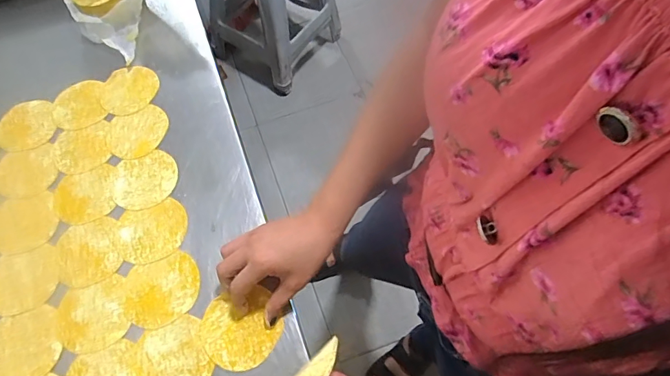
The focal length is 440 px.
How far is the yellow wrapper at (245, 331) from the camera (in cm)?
45.7
